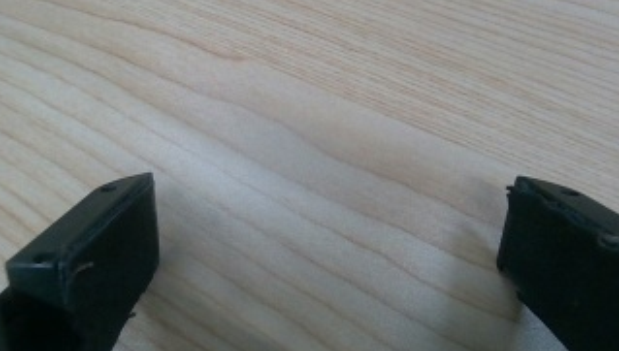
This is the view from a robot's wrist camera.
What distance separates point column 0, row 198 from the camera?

10.5 centimeters, roughly.

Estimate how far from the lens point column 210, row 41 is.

Estimated at 13.3 centimeters.

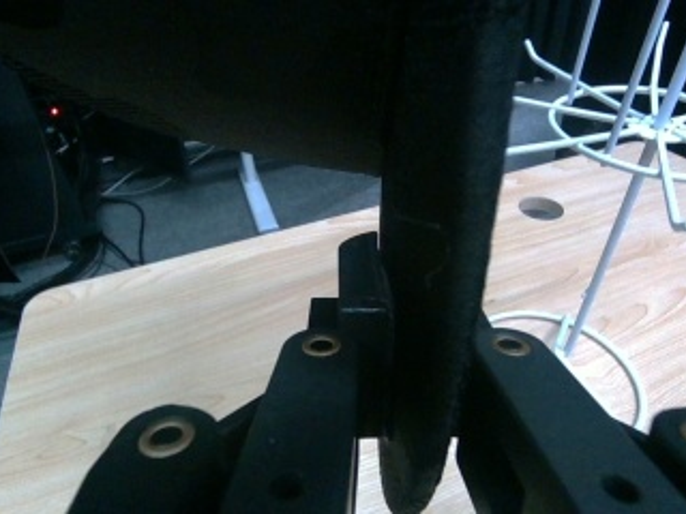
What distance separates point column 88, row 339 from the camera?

40.6 centimeters, roughly.

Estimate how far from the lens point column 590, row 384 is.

Estimated at 34.6 centimeters.

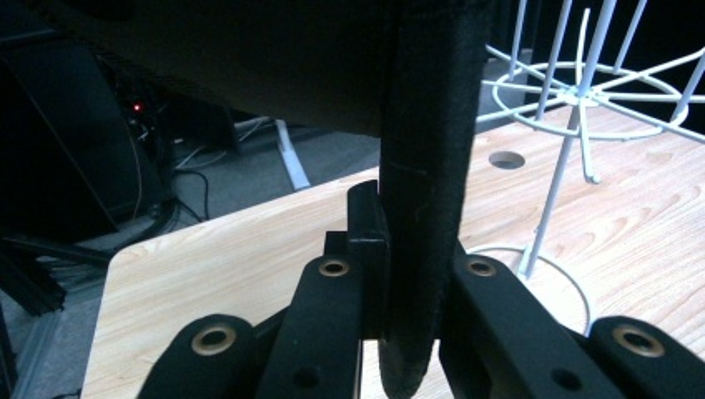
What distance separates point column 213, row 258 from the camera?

43.2 centimeters, roughly.

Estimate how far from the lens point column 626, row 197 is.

Estimated at 43.4 centimeters.

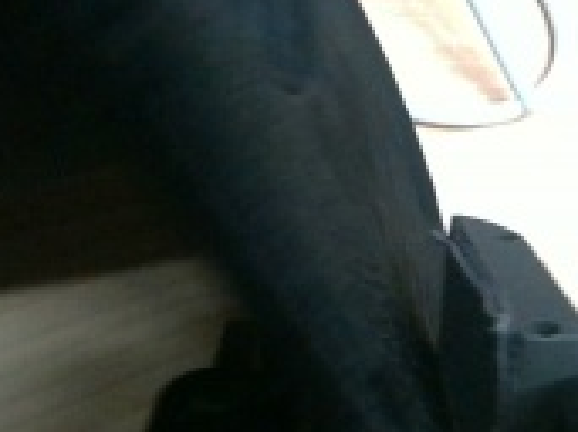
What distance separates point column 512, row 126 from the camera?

22.4 centimeters, roughly.

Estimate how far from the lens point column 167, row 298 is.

Estimated at 15.6 centimeters.

